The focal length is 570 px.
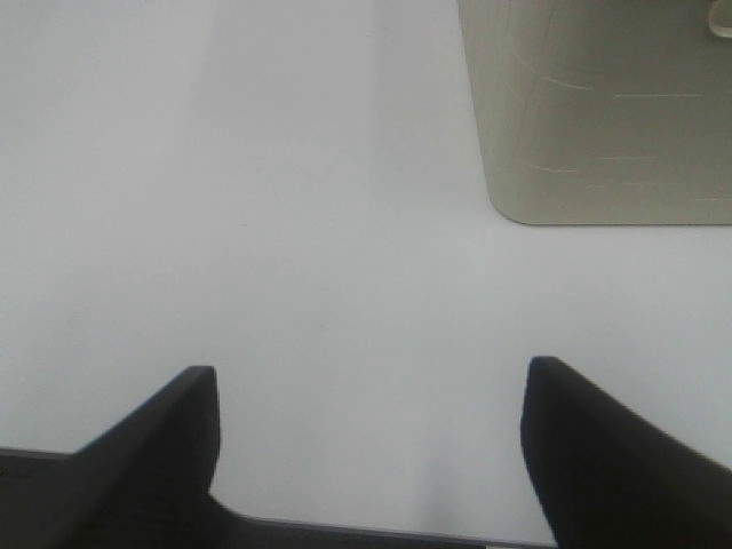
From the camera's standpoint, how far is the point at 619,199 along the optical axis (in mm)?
387

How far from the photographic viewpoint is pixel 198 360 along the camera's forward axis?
36.2 cm

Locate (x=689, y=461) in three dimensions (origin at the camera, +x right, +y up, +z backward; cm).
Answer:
(4.4, -2.8, -7.9)

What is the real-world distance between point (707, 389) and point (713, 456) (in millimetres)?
41

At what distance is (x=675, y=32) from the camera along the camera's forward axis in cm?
26.9

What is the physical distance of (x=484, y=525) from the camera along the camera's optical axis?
30.7 centimetres

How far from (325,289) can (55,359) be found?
6.89 inches

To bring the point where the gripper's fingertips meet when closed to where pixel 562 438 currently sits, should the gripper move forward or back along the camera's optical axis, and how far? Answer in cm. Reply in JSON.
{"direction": "back", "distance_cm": 2.0}

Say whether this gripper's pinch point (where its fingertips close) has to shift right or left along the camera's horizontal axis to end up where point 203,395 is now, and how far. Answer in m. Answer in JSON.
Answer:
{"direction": "left", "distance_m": 0.031}

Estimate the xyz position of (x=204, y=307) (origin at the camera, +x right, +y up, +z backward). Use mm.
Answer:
(-108, -35, -383)

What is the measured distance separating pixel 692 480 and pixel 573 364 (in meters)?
0.300

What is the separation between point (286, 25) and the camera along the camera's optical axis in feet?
1.825

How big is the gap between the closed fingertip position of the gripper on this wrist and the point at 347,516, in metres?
0.220

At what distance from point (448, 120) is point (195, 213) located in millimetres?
220

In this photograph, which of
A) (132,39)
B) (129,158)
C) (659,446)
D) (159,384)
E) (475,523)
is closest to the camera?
(659,446)

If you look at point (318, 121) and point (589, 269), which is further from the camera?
point (318, 121)

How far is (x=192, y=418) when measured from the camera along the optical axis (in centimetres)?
10.2

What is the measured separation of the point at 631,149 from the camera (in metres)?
0.341

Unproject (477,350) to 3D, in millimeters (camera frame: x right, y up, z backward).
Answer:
(71, -61, -364)

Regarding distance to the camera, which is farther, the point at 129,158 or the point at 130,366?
the point at 129,158

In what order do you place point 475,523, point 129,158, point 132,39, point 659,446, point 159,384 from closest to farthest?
point 659,446 → point 475,523 → point 159,384 → point 129,158 → point 132,39

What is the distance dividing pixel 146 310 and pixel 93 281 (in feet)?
0.155

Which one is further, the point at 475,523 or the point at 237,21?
the point at 237,21

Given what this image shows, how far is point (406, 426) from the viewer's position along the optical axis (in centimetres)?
33.7

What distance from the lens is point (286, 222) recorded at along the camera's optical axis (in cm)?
42.3

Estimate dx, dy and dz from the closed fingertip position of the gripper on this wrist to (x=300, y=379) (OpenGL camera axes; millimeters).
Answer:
(-41, -46, -234)

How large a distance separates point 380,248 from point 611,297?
159 millimetres
